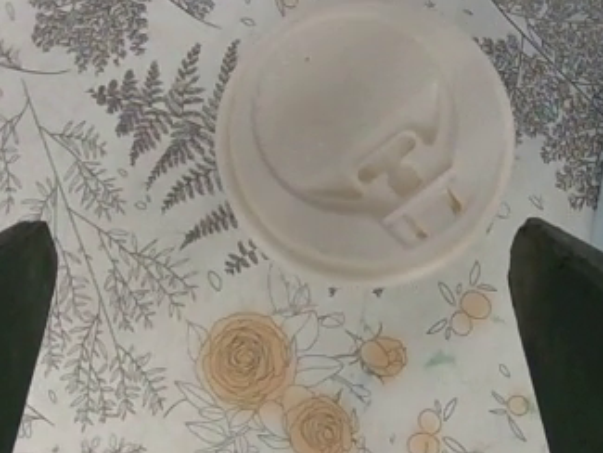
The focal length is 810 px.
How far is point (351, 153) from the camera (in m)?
0.23
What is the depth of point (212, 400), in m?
0.34
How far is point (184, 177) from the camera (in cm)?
35.5
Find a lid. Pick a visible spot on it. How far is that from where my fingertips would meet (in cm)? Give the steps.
Where the fingertips would meet: at (277, 234), depth ≈ 14.9 cm
Lid: at (364, 125), depth ≈ 23.4 cm
Forward = object depth - fingertip depth = 23.4 - 14.9 = 8.5 cm
Right of the fingertips ≈ 2.5 cm
Down from the fingertips ≈ -2.1 cm
Straight-line distance = sqrt(forward^2 + right^2 + down^2) = sqrt(8.5^2 + 2.5^2 + (-2.1)^2) = 9.1 cm
